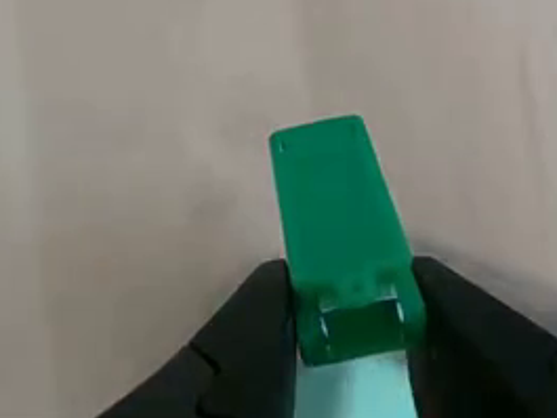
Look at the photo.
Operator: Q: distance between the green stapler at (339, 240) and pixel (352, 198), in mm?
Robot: Somewhere around 8mm.
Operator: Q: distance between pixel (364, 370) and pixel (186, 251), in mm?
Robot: Somewhere around 69mm.
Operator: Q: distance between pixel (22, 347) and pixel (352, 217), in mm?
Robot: Somewhere around 146mm.
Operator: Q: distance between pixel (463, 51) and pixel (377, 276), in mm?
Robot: Somewhere around 199mm.
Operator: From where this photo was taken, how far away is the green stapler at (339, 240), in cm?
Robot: About 9.6cm from the camera.
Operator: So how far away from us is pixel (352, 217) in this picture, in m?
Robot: The camera is 0.099m from pixel (352, 217).
